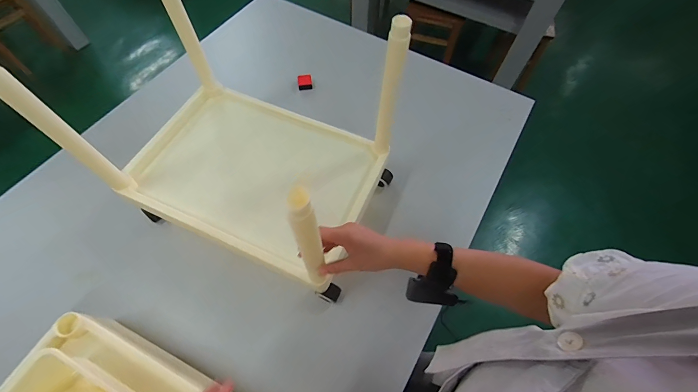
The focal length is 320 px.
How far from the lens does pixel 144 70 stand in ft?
6.644

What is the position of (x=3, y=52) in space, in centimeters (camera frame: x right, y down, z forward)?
(-189.4, -78.7, 177.8)

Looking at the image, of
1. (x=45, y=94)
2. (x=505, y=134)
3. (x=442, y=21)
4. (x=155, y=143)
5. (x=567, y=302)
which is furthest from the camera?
(x=45, y=94)

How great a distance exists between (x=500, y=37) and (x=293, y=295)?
1747 millimetres

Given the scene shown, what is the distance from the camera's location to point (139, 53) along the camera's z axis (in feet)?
6.849

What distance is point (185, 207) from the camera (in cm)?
62.5

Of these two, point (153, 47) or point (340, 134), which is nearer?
point (340, 134)

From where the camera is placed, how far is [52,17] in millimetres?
1843

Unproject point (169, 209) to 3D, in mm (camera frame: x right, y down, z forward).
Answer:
(-342, 27, 618)

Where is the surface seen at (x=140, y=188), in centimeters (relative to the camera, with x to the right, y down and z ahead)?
(-41.2, -1.6, 64.2)

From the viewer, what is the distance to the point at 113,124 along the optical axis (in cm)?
129.4

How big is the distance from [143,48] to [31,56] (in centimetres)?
60.0

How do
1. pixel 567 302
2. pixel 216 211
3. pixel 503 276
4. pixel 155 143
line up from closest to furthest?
pixel 567 302 → pixel 503 276 → pixel 216 211 → pixel 155 143

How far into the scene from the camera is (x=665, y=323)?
0.688ft

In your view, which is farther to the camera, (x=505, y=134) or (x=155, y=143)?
(x=505, y=134)

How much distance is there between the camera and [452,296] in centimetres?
47.5

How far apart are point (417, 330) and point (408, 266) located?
246 millimetres

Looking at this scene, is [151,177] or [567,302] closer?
[567,302]

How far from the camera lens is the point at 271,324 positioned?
26.21 inches

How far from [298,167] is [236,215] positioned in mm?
192

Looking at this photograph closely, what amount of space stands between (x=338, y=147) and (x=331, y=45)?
0.575 m

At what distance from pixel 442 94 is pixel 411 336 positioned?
0.740 metres

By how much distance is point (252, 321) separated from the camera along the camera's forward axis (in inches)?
26.13
